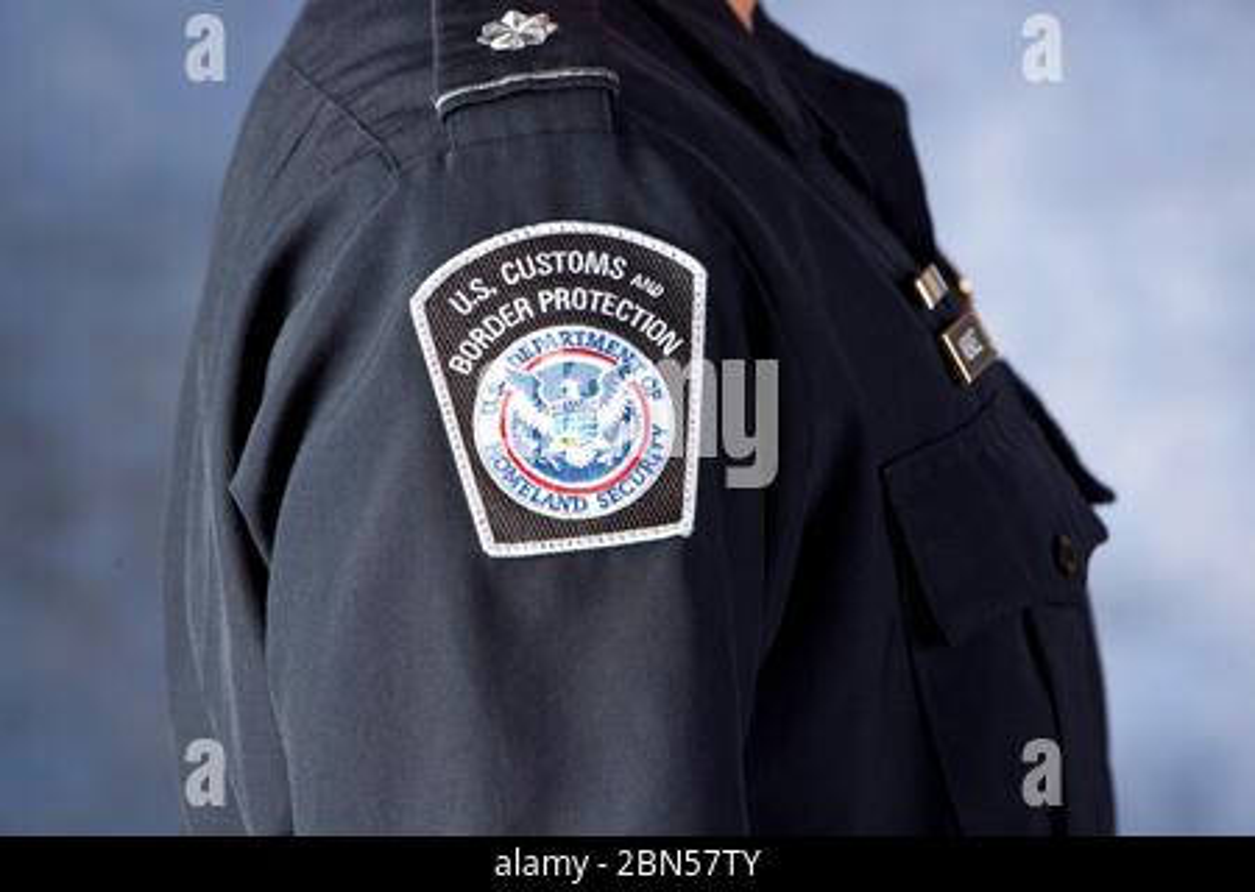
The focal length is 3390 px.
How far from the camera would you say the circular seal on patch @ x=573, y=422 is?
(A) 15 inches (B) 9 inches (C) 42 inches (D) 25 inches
C
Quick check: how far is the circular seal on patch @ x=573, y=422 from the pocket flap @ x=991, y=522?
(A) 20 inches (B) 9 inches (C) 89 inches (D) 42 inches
B
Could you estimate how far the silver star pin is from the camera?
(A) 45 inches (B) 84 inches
A
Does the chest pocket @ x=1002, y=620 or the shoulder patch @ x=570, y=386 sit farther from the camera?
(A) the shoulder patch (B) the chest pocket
B
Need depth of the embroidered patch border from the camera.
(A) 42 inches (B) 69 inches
A
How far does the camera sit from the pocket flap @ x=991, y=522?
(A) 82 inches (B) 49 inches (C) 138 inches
B
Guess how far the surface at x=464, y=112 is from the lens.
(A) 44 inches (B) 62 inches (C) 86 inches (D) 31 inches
A
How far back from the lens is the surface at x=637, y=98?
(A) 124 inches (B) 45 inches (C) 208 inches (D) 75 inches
B
